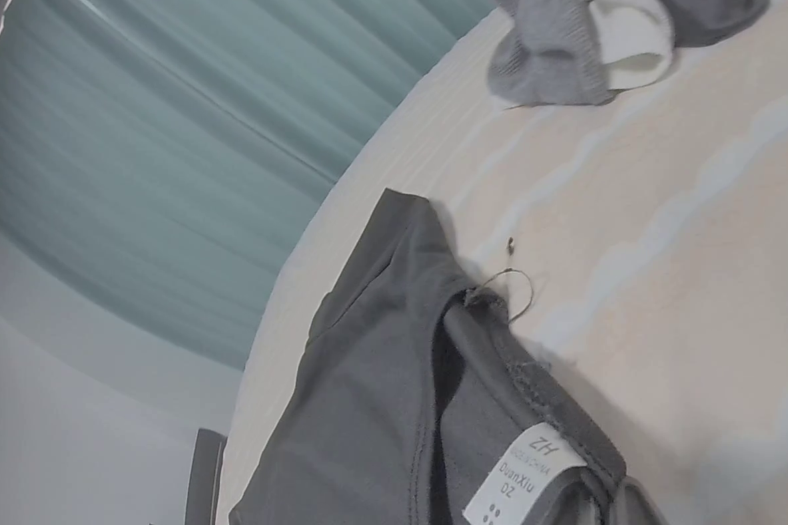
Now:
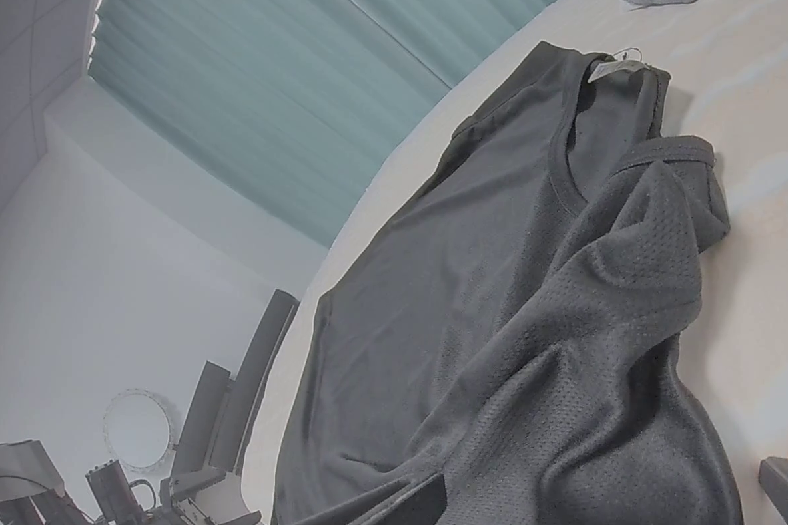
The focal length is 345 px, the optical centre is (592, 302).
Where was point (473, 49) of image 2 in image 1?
[352, 135]
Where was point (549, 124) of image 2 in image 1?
[415, 403]
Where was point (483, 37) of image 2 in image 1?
[361, 121]
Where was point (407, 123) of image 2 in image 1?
[297, 226]
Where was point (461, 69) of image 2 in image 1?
[341, 159]
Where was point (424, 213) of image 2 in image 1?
[299, 476]
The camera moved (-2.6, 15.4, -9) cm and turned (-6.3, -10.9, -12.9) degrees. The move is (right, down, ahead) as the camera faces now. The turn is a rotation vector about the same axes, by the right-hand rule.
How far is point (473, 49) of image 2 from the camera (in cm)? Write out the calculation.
Match in image 1: (352, 135)
Lens distortion: too large to triangulate
Depth ≈ 128.9 cm
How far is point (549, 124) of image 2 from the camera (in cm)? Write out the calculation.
Match in image 1: (415, 403)
Lens distortion: too large to triangulate
Depth ≈ 25.3 cm
